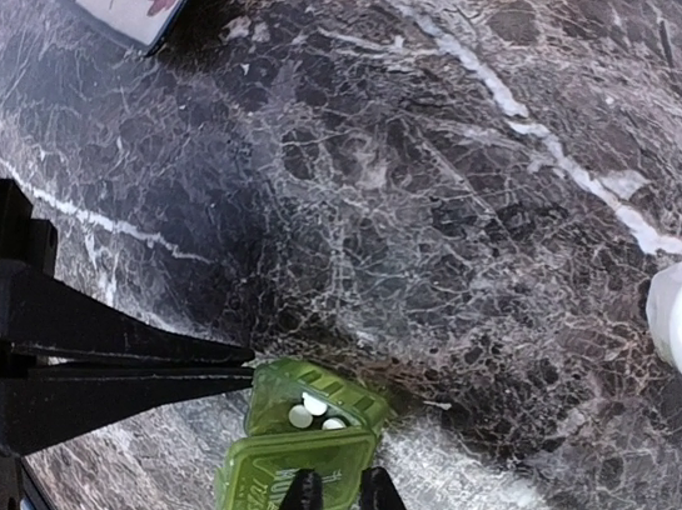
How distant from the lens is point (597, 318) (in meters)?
0.10

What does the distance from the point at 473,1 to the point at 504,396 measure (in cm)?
12.5

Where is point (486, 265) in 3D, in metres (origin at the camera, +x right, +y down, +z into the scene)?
(0.041, 0.003, 0.118)

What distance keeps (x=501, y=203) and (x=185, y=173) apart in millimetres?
123

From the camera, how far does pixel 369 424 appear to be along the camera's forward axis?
115 mm

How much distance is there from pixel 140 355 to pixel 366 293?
2.73 inches

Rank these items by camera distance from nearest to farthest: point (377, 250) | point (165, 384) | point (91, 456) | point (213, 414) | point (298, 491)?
point (298, 491), point (165, 384), point (377, 250), point (213, 414), point (91, 456)

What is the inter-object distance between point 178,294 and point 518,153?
0.14 m

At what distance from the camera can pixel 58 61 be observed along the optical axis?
0.764ft

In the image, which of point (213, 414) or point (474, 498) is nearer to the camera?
point (474, 498)

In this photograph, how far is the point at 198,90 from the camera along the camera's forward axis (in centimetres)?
16.8

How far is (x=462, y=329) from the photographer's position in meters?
0.12

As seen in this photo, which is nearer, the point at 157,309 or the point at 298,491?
the point at 298,491

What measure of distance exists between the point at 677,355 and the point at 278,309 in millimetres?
121

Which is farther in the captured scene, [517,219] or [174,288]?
[174,288]

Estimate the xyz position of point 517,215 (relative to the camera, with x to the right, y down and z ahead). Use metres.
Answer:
(0.050, -0.011, 0.115)

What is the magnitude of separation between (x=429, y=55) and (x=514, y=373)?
10.1cm

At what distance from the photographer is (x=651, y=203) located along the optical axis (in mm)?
98

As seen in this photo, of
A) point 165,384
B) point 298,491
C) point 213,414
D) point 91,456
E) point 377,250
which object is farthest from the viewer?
point 91,456

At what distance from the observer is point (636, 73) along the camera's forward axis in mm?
99

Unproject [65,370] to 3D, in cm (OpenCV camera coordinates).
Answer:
(-6.8, 2.8, 8.8)

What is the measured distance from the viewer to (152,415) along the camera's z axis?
0.572 ft

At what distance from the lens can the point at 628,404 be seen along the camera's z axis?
98mm
